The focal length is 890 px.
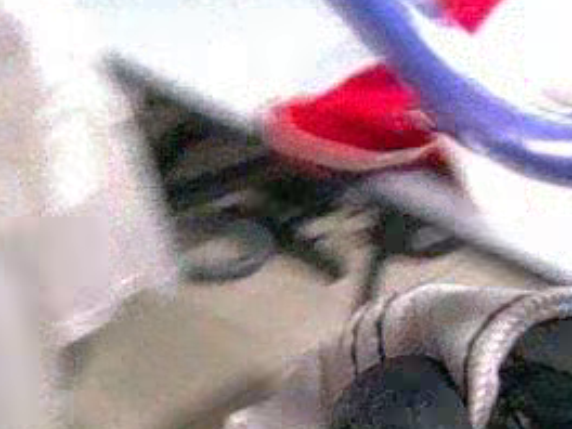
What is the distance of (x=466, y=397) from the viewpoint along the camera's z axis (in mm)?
81

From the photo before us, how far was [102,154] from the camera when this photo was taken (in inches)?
22.81

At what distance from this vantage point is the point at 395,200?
512 millimetres

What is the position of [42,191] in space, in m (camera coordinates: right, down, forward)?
(-0.158, -0.013, 0.605)

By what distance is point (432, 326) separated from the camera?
95 millimetres

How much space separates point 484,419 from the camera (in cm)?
7.7

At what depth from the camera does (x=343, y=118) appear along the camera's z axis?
0.542 metres

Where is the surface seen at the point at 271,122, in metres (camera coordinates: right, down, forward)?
(-0.007, -0.053, 0.539)

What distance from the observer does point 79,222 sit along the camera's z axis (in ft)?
2.008

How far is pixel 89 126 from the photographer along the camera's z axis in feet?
1.872

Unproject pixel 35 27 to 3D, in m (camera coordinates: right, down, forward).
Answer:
(-0.142, -0.106, 0.542)

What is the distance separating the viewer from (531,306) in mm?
94
